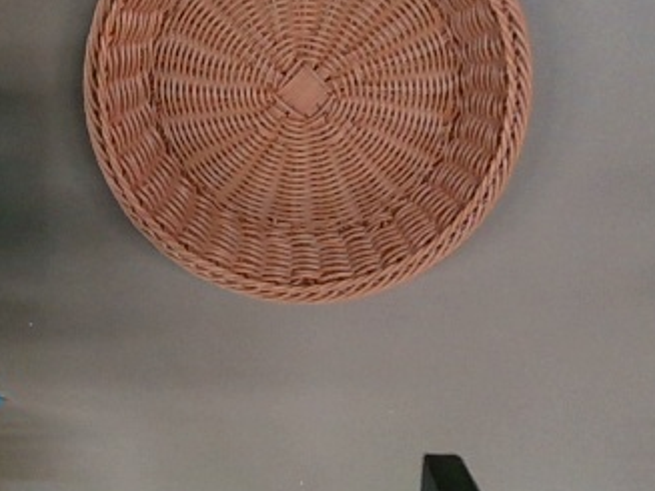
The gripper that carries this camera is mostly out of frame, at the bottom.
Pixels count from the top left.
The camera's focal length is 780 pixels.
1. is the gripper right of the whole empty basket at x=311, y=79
Nope
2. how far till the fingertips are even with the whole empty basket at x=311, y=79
40.3 cm ahead.
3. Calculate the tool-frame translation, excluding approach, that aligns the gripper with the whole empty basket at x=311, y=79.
It's 5.2 cm right and 8.5 cm up.
